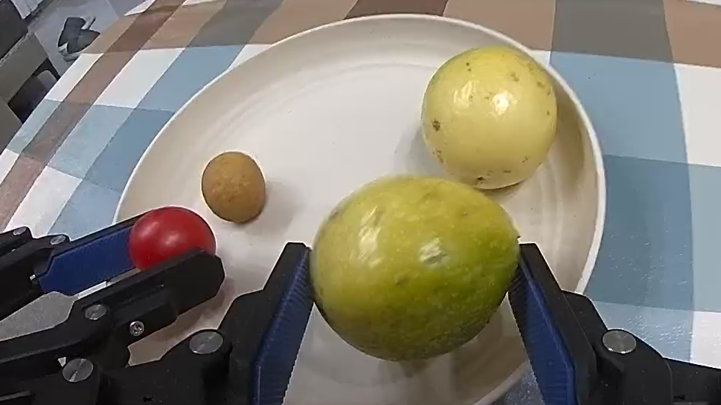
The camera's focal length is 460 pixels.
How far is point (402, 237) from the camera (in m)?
0.103
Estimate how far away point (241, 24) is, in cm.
34.1
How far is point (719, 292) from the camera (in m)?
0.137
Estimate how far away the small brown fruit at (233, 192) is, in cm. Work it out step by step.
Actual size ≈ 3.2 cm
Opposite edges: (233, 151), (233, 224)
Size in pixels = 224 - 151 = 73 px
Depth = focal length * actual size / size in pixels = 460 * 3.2 / 73 = 20.2 cm
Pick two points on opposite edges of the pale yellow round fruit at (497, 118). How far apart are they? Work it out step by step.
Actual size ≈ 5.0 cm
Opposite edges: (421, 118), (557, 118)
Size in pixels = 557 - 421 = 136 px
